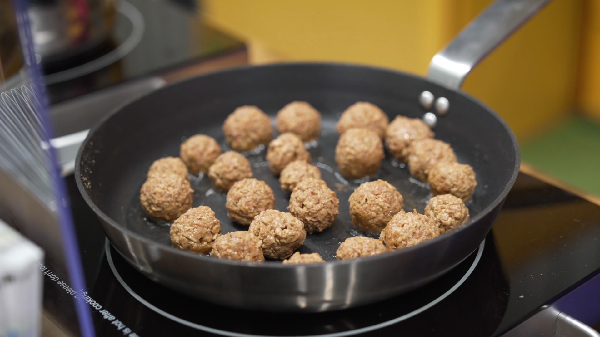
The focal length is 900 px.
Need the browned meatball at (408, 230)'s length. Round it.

~0.04 m

